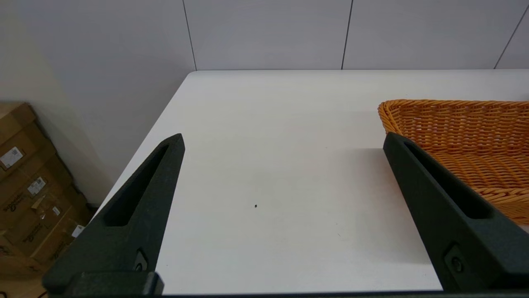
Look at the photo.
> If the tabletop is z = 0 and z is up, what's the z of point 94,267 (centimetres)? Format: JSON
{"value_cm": 23.1}
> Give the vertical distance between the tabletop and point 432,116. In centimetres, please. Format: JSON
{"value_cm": 7.0}
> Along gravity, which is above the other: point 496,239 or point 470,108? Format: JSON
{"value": "point 496,239"}
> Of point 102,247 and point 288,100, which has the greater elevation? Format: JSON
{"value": "point 102,247"}
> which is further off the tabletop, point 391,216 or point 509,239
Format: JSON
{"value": "point 509,239"}
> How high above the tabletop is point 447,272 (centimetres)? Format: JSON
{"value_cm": 21.4}
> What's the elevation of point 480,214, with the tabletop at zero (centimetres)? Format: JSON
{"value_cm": 22.9}
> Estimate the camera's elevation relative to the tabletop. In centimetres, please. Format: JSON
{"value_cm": 29.2}
